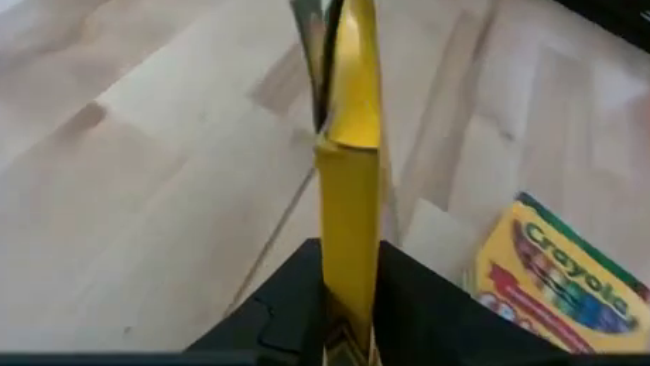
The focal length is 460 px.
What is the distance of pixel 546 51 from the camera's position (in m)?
0.33

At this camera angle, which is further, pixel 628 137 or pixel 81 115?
pixel 628 137

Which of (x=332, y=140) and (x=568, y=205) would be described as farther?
(x=568, y=205)

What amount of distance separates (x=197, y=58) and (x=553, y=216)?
0.18 m

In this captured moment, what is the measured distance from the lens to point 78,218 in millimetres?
144

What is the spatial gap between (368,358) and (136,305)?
8.0cm

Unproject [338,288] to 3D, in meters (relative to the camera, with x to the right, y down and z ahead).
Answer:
(0.002, 0.018, 0.080)

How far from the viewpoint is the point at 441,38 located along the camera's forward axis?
28.9 cm

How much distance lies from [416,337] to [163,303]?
0.09m

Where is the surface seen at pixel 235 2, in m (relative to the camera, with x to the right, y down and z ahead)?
(-0.048, -0.096, 0.239)

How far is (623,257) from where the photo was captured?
0.738 feet

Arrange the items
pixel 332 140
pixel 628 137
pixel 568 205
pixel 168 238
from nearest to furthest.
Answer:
pixel 332 140, pixel 168 238, pixel 568 205, pixel 628 137

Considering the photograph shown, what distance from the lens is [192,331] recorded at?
0.447 feet

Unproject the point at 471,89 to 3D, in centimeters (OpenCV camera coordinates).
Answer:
(8.4, -5.4, 26.6)

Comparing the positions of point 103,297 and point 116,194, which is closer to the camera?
point 103,297

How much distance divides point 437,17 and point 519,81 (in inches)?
2.64

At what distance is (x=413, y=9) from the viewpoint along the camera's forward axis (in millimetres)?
300

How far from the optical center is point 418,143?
22.3cm

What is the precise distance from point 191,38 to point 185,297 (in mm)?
126

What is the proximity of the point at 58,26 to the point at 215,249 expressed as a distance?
12.2cm

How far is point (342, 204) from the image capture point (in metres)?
0.07

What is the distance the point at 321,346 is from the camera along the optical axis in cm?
8.6

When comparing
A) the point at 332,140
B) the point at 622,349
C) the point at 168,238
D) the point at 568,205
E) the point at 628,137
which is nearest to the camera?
the point at 332,140
